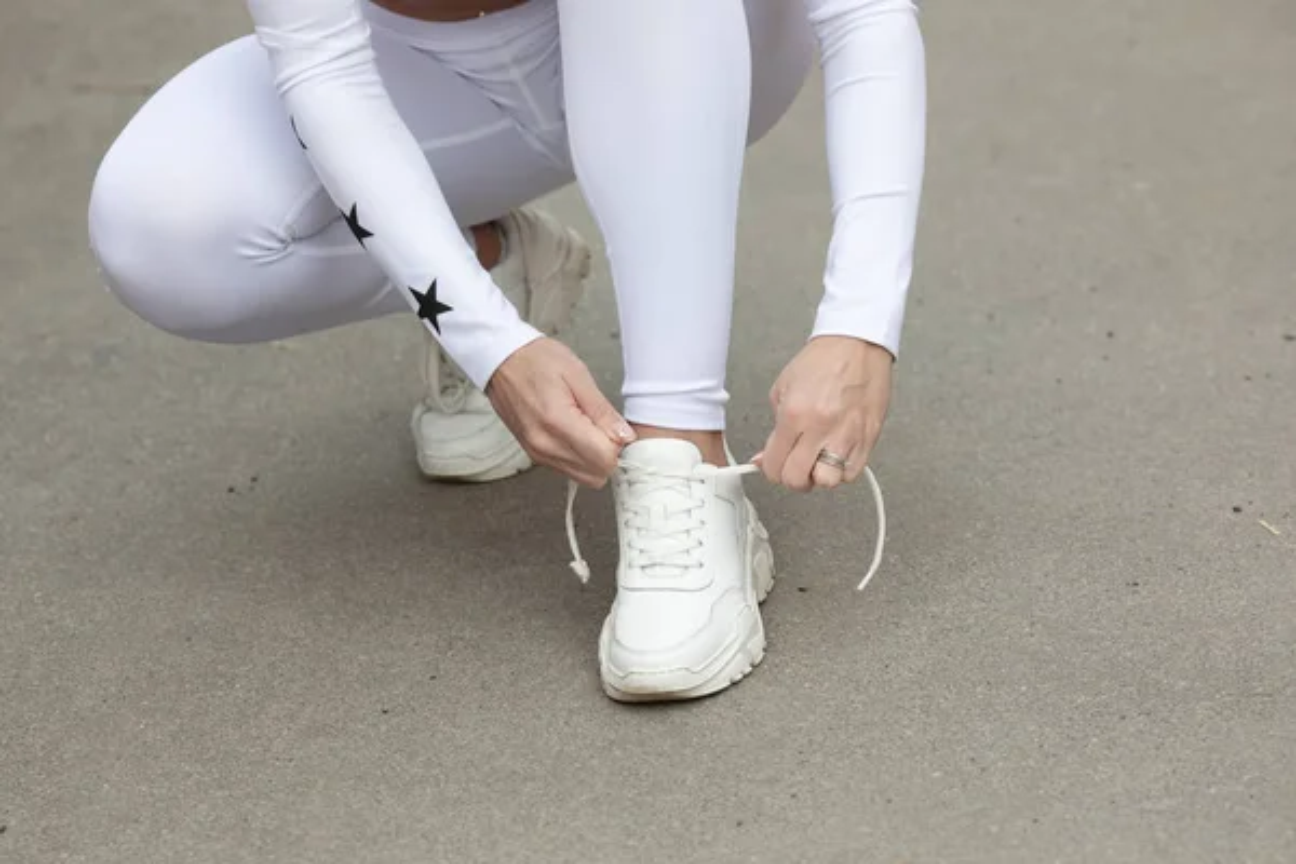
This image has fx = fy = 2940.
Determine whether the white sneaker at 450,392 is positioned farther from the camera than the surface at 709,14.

Yes

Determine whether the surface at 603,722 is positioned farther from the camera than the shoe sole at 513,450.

No

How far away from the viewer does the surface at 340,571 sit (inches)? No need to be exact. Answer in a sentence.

Seen from the camera, the surface at 340,571 lies at a depth of 87 in.

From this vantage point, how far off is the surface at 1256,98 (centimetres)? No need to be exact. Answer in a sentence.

The surface at 1256,98 sits 296 cm from the camera.

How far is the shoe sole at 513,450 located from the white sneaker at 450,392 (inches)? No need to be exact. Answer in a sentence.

The segment joining the shoe sole at 513,450 and the white sneaker at 450,392 has a length of 3 in.

